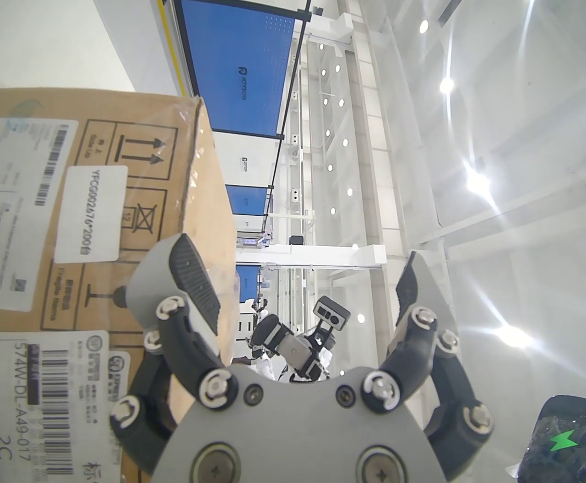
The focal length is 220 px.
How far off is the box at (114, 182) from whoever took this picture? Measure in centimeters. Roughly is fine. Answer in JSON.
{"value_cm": 15}
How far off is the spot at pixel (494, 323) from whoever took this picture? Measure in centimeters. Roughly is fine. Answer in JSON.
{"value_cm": 282}
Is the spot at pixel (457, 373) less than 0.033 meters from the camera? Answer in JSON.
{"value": false}
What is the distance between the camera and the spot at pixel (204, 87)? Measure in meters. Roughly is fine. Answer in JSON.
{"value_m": 2.22}
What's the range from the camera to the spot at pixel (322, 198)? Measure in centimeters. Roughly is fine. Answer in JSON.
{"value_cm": 692}
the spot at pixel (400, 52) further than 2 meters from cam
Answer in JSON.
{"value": true}
